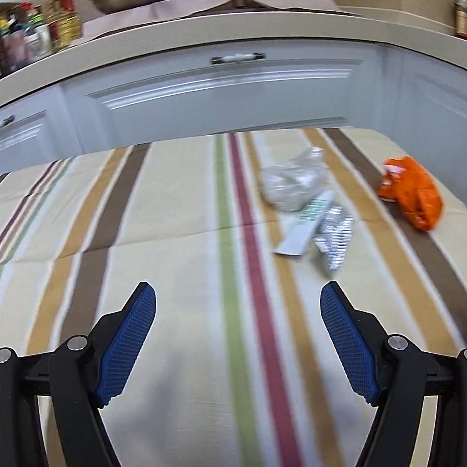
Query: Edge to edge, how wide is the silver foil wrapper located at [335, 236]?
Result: Around 2.8 cm, I'd say.
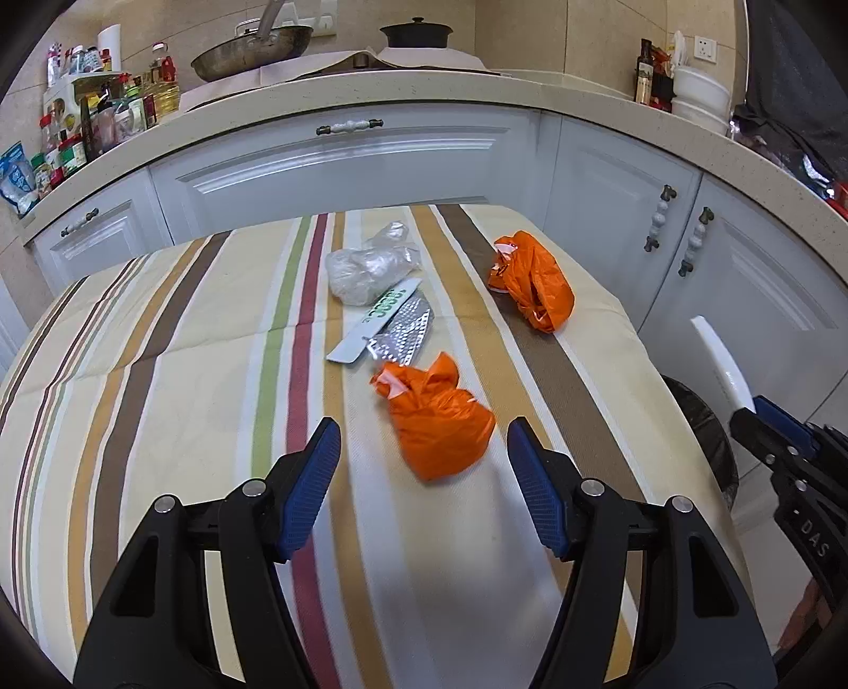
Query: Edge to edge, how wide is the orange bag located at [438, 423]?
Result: Around 3.8 cm, I'd say.
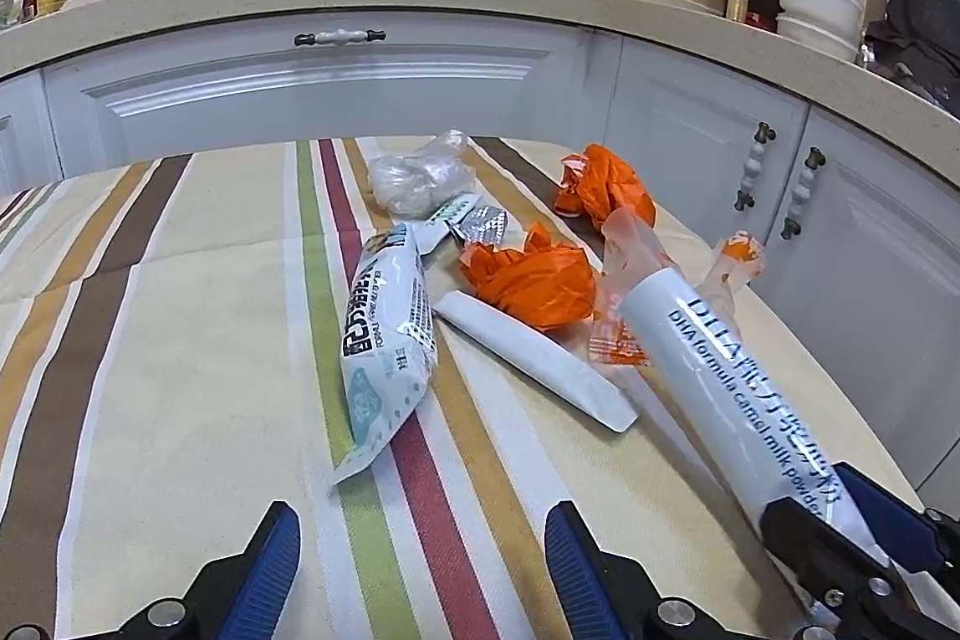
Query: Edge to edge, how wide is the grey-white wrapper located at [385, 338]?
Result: Around 3.4 cm, I'd say.
